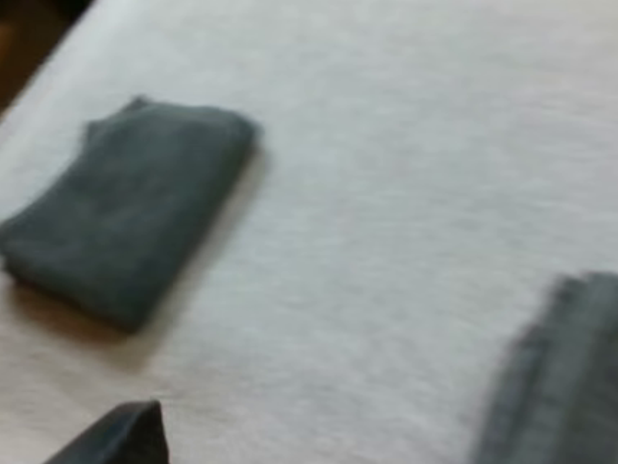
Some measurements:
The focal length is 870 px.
1. Camera-to-point at 417,280 range, in centimeters? Return JSON.
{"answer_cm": 48.9}
2. Estimate the camera's range to the folded towel near 602,409. Use centimeters. Return JSON.
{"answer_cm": 40.4}
3. Could you check if the point at 329,35 is closer to the camera than 50 centimetres? Return JSON.
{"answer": false}
4. Depth to the point at 6,306, please. Use centimeters. Return JSON.
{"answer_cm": 62.3}
5. please estimate depth for the point at 399,56
Use centimeters. Return JSON.
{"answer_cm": 58.5}
6. I want to know how far the folded towel near 602,409 is from the point at 461,18. Use centimeters. Return JSON.
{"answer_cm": 28.7}
